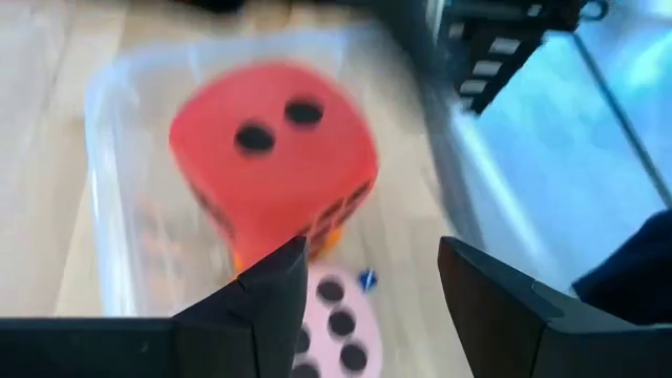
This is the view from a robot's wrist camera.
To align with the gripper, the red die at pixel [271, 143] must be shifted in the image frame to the right.
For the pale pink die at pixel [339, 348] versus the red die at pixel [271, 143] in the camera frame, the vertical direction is down.
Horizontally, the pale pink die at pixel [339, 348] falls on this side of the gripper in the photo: left
